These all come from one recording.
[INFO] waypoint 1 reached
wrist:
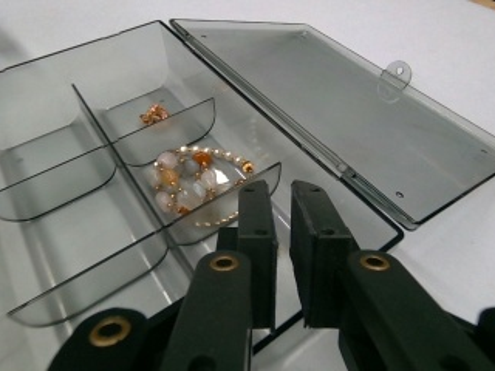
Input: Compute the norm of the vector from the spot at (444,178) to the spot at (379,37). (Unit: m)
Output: 0.148
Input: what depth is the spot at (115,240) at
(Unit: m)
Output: 0.158
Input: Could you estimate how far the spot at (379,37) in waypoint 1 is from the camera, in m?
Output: 0.272
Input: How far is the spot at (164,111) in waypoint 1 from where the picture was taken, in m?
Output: 0.203
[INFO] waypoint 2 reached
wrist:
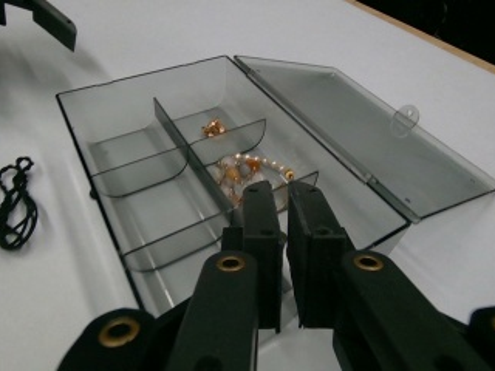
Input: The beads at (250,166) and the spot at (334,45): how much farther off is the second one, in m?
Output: 0.152
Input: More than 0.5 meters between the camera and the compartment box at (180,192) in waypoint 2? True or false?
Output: false
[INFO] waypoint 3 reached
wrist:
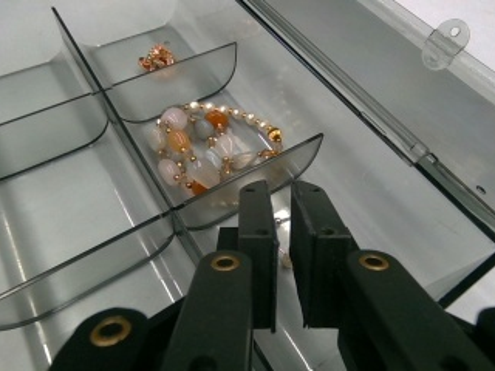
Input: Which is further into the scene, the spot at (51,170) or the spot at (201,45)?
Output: spot at (201,45)
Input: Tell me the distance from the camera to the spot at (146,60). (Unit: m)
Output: 0.162
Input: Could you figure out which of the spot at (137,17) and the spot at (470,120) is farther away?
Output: spot at (137,17)
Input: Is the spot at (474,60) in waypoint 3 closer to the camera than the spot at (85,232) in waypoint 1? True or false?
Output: false
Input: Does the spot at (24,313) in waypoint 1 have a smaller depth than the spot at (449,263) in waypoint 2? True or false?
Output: true
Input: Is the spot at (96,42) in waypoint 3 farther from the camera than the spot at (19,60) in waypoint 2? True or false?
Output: false
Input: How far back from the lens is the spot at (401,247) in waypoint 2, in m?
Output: 0.200
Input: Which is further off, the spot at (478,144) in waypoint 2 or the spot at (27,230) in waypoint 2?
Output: spot at (478,144) in waypoint 2
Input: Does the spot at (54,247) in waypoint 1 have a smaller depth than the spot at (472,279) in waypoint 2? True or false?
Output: true
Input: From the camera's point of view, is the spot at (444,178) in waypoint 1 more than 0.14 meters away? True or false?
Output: true
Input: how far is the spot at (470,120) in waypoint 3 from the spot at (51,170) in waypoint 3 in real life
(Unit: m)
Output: 0.194
